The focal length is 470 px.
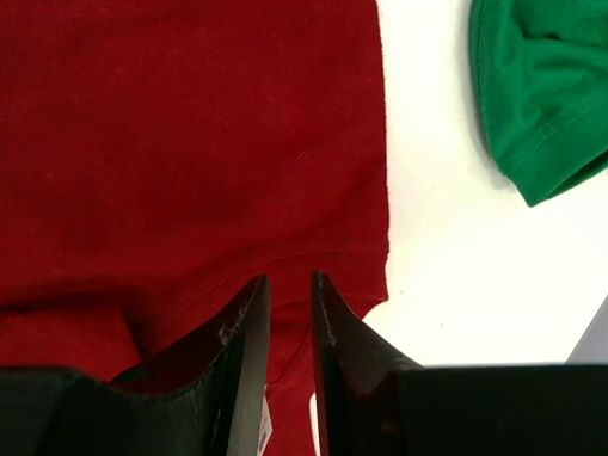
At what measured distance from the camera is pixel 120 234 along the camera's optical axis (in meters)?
0.16

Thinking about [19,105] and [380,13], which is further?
[380,13]

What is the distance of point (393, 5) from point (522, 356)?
0.24m

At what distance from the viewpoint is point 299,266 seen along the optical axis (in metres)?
0.19

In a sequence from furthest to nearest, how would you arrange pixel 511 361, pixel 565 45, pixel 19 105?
pixel 511 361 > pixel 565 45 > pixel 19 105

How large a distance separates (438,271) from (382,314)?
3.6 centimetres

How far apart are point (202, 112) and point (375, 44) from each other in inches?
2.51

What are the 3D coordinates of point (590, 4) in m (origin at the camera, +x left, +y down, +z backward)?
(-0.103, -0.080, -0.165)

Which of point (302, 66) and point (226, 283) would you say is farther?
point (226, 283)

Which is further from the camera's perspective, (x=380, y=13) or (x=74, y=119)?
(x=380, y=13)

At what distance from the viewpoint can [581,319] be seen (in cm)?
31.7

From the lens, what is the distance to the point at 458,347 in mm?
272

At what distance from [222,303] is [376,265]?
0.216 feet

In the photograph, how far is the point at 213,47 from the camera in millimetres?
145

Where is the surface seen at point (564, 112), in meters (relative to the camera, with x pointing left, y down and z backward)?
(-0.104, -0.046, -0.186)

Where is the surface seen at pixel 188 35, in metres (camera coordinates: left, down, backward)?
(0.035, -0.058, -0.140)

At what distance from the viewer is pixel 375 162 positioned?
7.28 inches

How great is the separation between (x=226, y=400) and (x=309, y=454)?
0.21 m

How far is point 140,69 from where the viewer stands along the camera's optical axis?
5.50 inches

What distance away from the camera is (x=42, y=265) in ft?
0.49

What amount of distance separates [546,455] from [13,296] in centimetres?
16.2

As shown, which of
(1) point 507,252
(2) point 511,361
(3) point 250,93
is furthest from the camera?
(2) point 511,361

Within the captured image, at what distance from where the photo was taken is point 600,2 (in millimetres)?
166
